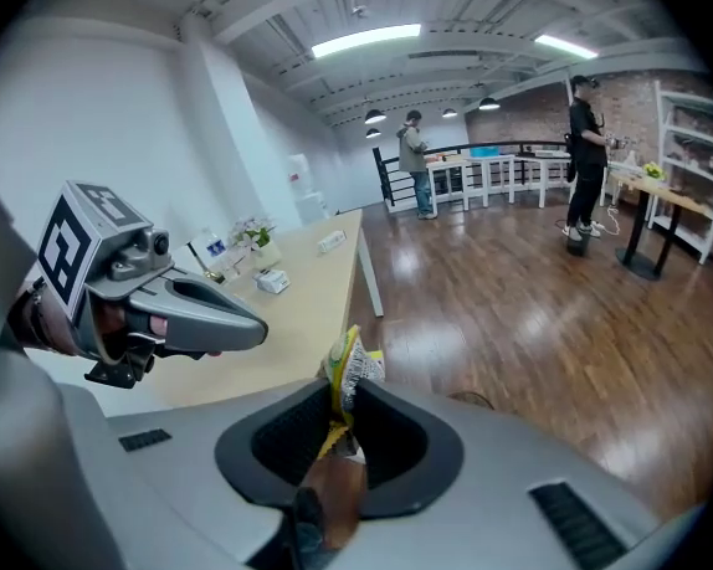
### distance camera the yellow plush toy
No yellow plush toy in view, so I can't say.

### Point to the yellow snack wrapper, then give the depth in inches.
(352, 361), 3.8 inches

### How far away does the spot at (349, 190) sit from the point where this was shot?
188.6 inches.

### How far does the spot at (347, 317) lie from the point of view of this shot?
13.3 inches.

